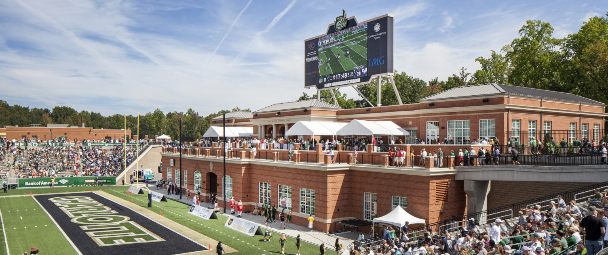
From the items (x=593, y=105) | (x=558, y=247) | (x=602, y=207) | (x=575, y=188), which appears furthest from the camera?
(x=593, y=105)

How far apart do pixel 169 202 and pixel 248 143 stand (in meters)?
12.1

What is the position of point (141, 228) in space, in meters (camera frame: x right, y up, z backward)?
(-12.13, -7.57, -29.45)

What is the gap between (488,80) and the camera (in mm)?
58800

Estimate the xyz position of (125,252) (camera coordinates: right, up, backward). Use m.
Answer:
(-10.62, -7.45, -23.44)

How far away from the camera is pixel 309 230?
28300mm

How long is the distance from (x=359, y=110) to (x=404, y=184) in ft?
50.5

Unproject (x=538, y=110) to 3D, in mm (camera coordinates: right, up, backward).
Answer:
(17845, 1279, -29828)

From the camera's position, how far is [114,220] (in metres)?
31.9

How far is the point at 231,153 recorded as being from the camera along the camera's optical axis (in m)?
37.5

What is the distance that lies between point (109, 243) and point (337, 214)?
1507 centimetres

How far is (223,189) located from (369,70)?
17.4 meters

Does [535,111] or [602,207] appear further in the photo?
[535,111]

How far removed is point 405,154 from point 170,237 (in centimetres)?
1675

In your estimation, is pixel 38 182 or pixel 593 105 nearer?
pixel 593 105

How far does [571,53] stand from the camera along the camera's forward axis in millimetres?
47091

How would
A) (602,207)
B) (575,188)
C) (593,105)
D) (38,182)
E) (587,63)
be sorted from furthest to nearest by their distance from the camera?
1. (38,182)
2. (587,63)
3. (593,105)
4. (575,188)
5. (602,207)

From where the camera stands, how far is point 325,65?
41.4 meters

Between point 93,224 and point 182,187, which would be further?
point 182,187

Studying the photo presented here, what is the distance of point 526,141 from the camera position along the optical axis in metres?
29.0

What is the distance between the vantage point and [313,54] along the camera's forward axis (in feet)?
140

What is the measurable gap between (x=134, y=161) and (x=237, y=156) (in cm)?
3418

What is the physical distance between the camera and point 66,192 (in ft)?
161
